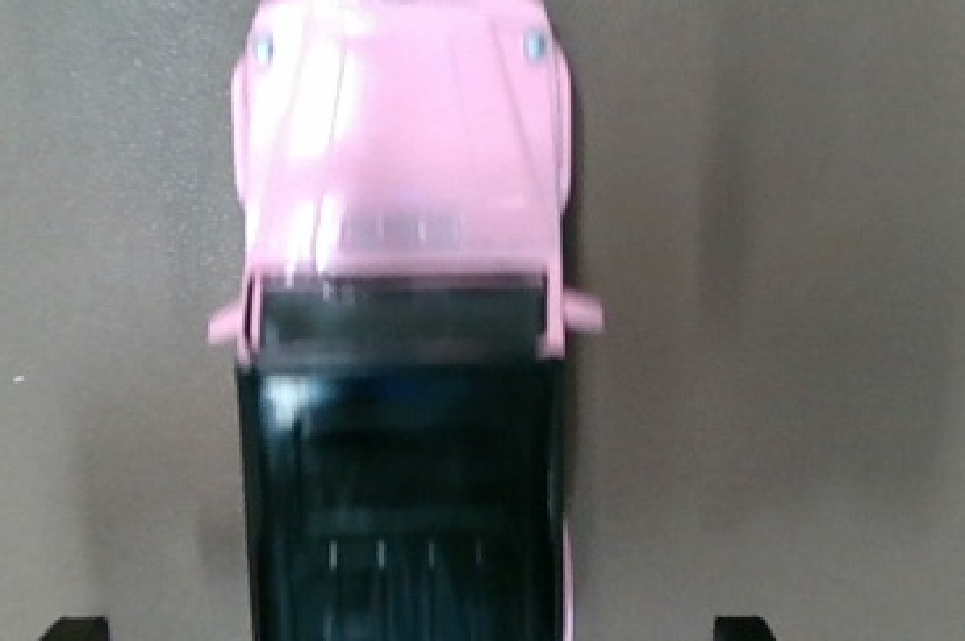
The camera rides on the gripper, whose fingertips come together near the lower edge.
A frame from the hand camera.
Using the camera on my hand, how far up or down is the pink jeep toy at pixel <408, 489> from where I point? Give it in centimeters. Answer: up 2.9
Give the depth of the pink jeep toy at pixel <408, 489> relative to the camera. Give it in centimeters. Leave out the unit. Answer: 14.7
